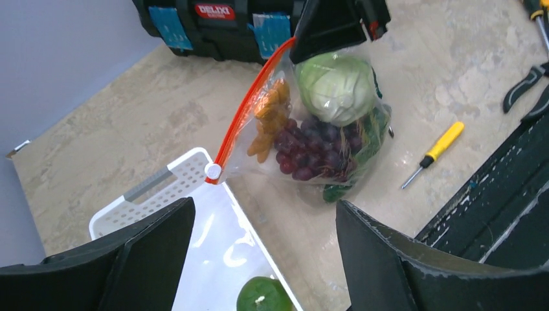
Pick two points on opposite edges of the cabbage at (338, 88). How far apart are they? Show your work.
True size ≈ 8.6 cm
Endpoints: (302, 98), (373, 79)
Size in pixels = sqrt((373 - 302)^2 + (98 - 79)^2) = 73 px
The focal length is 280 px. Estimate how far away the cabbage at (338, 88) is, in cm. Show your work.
Distance from the camera = focal length * true size / size in pixels = 280 * 8.6 / 73 = 33.0 cm
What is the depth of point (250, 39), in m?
0.486
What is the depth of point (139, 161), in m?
0.557
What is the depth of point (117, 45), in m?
0.658
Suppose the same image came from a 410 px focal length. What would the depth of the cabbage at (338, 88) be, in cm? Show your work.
Distance from the camera = focal length * true size / size in pixels = 410 * 8.6 / 73 = 48.3 cm
